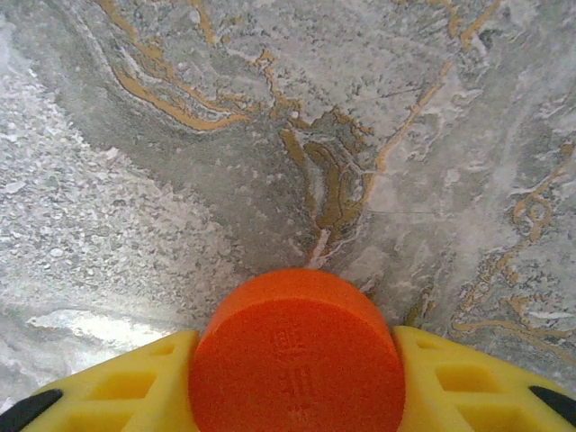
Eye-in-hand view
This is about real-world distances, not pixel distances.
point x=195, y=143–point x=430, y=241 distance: 7 centimetres.
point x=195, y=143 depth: 9 centimetres.
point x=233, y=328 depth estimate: 8 centimetres.
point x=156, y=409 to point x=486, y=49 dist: 10 centimetres.
